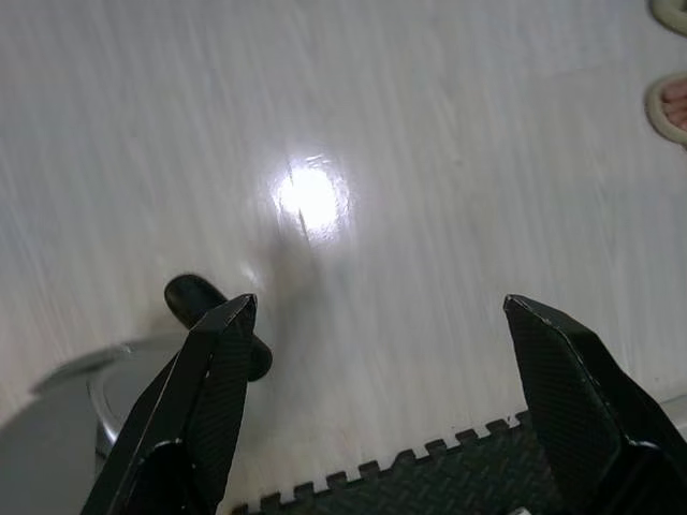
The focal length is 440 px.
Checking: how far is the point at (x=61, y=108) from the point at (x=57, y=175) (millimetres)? 92 mm.
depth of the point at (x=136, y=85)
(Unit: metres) 0.608 m.
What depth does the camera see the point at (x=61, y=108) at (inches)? 23.6 in.
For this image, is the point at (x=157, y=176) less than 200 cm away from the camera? Yep.
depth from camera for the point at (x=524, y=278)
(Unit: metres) 0.676 m.
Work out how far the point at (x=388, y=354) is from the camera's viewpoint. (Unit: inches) 26.2 in.
